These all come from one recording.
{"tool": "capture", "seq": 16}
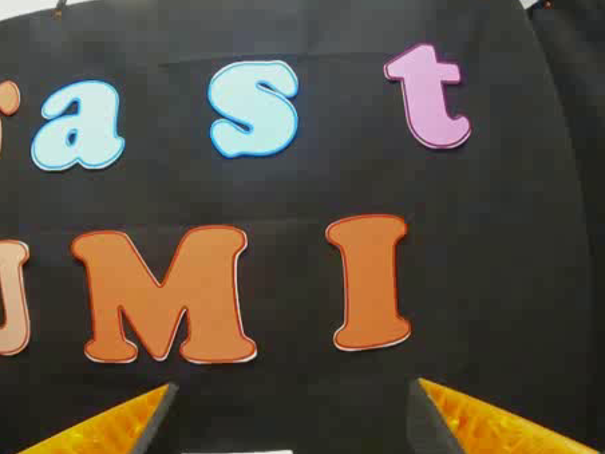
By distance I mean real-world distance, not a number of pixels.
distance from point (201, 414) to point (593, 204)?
Roughly 0.960 m.
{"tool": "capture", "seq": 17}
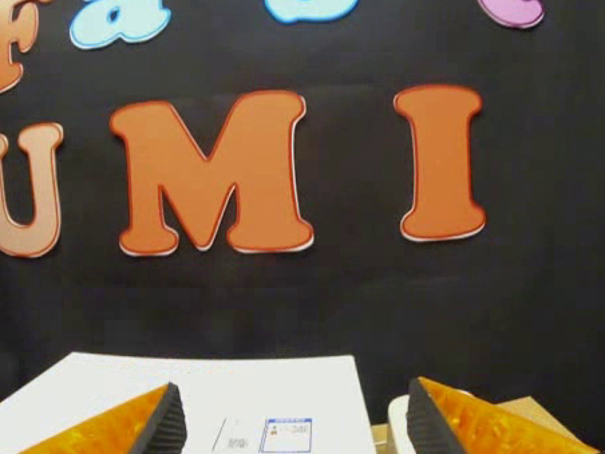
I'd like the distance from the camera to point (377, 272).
Roughly 0.706 m.
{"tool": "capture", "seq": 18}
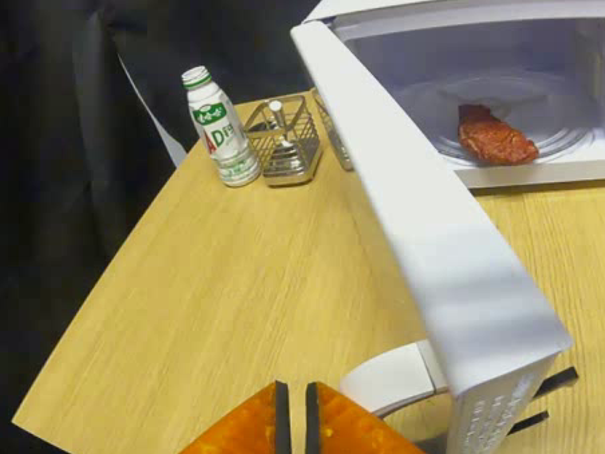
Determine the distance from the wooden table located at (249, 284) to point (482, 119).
Roughly 0.324 m.
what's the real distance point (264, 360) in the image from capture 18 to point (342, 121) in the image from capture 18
Roughly 0.289 m.
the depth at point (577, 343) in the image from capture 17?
Roughly 0.694 m.
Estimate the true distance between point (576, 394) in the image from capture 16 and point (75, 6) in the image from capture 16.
Roughly 1.581 m.
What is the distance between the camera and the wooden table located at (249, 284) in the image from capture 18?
Roughly 0.470 m.
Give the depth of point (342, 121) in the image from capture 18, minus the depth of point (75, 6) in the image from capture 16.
-0.653 m.
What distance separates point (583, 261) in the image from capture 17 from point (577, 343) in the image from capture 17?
Roughly 0.184 m.
